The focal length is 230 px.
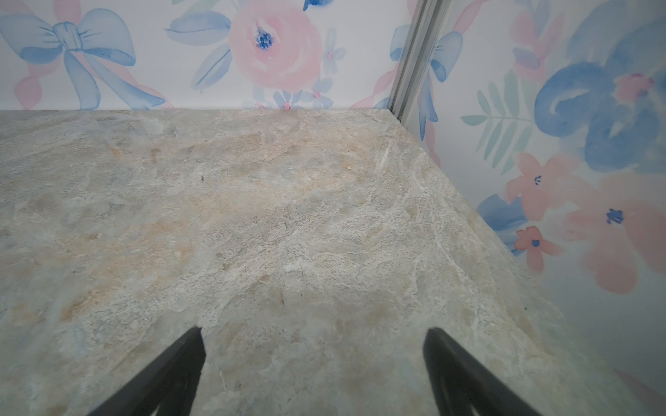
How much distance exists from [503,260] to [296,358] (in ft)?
0.71

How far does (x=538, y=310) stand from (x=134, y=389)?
27.7 centimetres

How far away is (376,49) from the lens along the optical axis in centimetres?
40.4

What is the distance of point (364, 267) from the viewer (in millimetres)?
210

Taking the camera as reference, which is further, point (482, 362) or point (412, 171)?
point (412, 171)

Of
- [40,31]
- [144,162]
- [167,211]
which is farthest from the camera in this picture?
[40,31]

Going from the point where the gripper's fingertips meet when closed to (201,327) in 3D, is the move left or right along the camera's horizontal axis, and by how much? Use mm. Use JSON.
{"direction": "left", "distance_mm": 80}

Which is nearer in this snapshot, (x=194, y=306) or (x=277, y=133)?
(x=194, y=306)

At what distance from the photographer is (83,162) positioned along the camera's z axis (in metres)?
0.26

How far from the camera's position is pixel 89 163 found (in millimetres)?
264

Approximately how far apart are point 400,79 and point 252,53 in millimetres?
266

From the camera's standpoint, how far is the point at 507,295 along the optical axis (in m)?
0.20

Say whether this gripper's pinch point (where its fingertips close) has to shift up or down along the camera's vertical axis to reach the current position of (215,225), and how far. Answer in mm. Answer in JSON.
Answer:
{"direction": "up", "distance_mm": 35}

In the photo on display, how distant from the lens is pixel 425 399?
0.493ft

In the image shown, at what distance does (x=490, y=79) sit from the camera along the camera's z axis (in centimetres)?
30.0

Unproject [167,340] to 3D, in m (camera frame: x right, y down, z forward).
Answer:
(-0.100, 0.085, 0.158)

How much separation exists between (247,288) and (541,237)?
32.2cm

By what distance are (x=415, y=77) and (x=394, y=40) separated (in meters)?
0.07

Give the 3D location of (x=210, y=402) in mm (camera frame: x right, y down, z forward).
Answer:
(-62, 109, 139)

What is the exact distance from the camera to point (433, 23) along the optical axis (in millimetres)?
371

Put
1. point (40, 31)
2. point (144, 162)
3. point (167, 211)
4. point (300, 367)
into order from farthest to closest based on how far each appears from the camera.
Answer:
point (40, 31) → point (144, 162) → point (167, 211) → point (300, 367)

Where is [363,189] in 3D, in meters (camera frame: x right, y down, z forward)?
(0.057, -0.020, 0.279)

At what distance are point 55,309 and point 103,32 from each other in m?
0.34

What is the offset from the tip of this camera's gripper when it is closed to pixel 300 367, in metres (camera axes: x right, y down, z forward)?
(-0.009, 0.050, 0.061)

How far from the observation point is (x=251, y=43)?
1.181ft

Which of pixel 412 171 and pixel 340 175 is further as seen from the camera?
pixel 412 171

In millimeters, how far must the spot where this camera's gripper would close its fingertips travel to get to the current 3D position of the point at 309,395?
79
